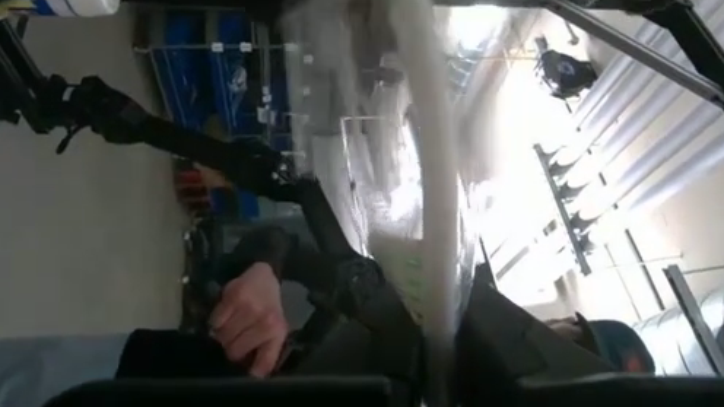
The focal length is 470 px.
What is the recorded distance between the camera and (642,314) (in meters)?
2.320

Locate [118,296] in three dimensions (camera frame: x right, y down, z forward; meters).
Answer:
(-1.828, 0.705, 3.664)

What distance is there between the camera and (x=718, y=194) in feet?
6.680

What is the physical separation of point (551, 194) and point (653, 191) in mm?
593

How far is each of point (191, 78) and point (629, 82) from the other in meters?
4.284

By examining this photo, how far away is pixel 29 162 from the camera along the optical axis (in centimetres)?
253.6

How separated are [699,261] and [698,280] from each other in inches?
4.34

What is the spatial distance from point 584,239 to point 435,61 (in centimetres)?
248.6

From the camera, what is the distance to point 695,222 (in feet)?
7.078

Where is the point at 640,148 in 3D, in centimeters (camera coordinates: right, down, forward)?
(118.8, -23.6, 194.1)

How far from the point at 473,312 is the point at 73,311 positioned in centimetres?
337.2

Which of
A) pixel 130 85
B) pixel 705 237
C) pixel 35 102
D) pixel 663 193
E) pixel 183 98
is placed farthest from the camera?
pixel 183 98

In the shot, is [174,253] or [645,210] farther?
[174,253]

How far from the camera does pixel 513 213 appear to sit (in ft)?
10.141

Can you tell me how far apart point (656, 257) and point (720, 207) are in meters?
0.443

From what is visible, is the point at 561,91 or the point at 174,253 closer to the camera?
the point at 561,91

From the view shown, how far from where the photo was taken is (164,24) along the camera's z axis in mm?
4684

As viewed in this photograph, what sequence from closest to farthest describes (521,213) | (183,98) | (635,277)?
(635,277) < (521,213) < (183,98)

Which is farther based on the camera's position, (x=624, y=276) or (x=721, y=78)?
(x=624, y=276)

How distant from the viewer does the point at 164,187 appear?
5284mm

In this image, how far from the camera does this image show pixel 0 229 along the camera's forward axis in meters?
2.226

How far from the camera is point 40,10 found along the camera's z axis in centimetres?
49.0

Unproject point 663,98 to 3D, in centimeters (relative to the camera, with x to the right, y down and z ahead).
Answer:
(119.3, -41.5, 178.6)
